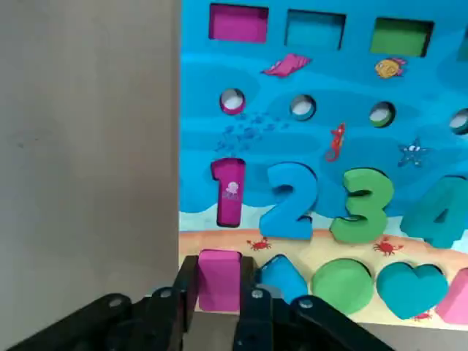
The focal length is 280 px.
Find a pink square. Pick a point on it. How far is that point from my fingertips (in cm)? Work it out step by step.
Where the fingertips would meet: at (220, 271), depth ≈ 15.6 cm
Pink square: at (219, 281), depth ≈ 14.4 cm
Ahead = object depth - fingertip depth = 14.4 - 15.6 = -1.2 cm
Right of the fingertips ≈ 0.0 cm
Down from the fingertips ≈ 0.1 cm
Straight-line distance = √(ahead² + right² + down²) = √((-1.2)² + 0.0² + 0.1²) = 1.2 cm
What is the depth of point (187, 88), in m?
0.120
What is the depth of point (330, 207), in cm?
13.7
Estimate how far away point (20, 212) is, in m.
0.158
